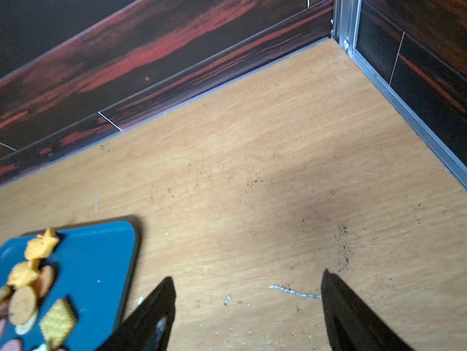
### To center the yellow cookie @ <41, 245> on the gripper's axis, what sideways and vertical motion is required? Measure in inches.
12.3 in to the left; 5.3 in down

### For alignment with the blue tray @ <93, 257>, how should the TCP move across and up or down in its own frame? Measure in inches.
8.6 in to the left; 5.3 in down

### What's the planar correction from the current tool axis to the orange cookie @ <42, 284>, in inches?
11.2 in to the left; 6.4 in down

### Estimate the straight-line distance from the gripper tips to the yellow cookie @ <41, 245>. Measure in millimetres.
374 mm

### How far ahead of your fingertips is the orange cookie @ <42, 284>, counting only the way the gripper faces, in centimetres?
11.5 cm

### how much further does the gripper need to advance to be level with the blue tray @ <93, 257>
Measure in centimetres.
13.5 cm

